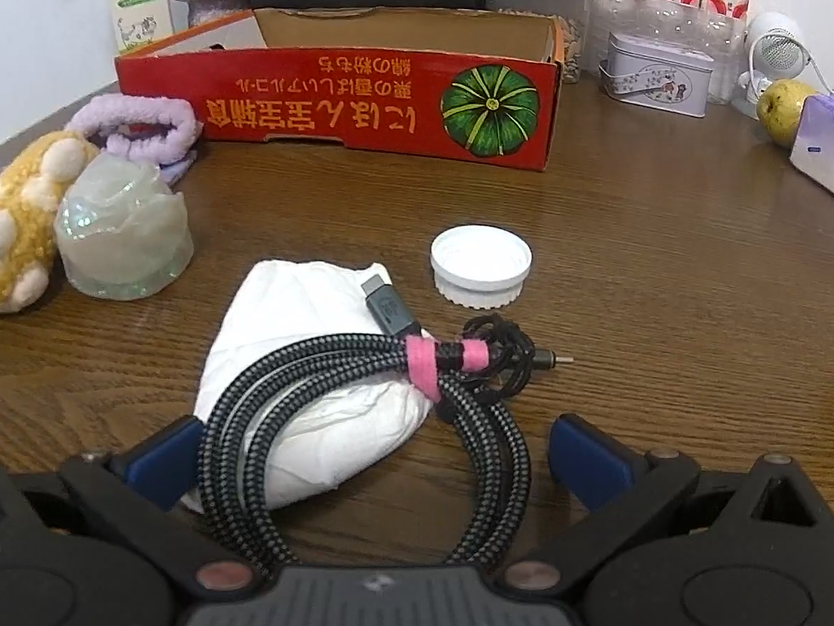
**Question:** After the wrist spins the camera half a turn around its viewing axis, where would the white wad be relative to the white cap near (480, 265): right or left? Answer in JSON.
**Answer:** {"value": "right"}

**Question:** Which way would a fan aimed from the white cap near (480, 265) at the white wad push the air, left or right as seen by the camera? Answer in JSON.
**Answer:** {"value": "left"}

